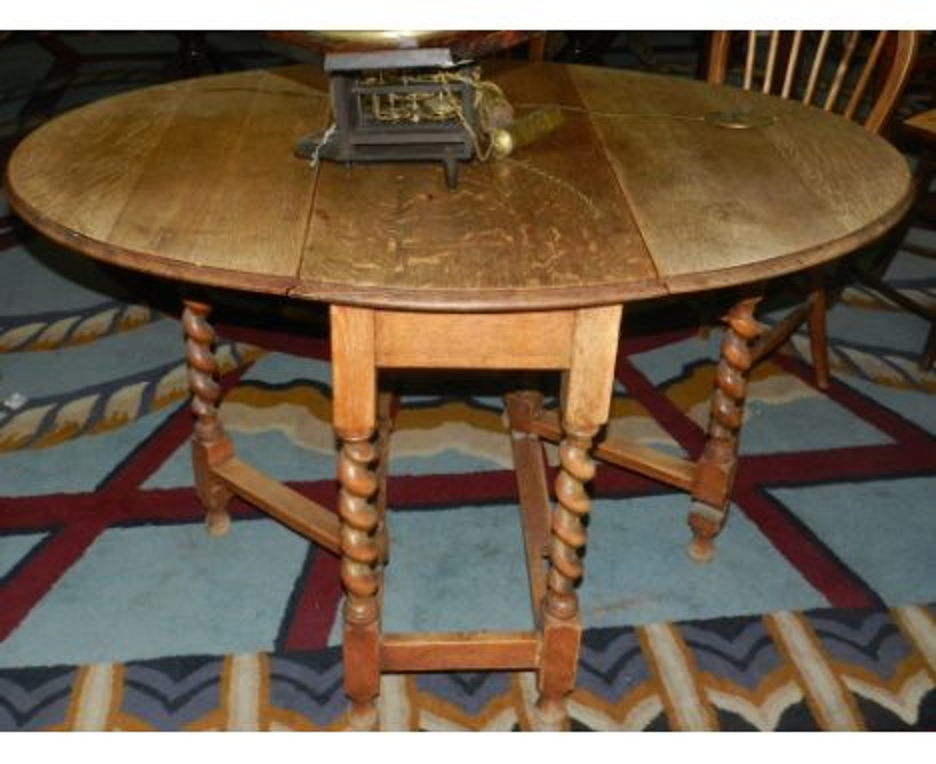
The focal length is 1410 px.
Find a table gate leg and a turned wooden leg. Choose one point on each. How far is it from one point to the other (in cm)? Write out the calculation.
Table gate leg: at (573, 507), depth ≈ 230.7 cm
Turned wooden leg: at (359, 507), depth ≈ 230.9 cm
Offset across the image ≈ 35.1 cm
Depth offset = 230.9 − 230.7 = 0.2 cm
Straight-line distance = √(offset across the image² + depth offset²) = √(35.1² + 0.2²) = 35.1 cm
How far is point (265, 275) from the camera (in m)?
2.03
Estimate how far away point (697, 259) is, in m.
2.07
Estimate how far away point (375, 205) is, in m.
2.23
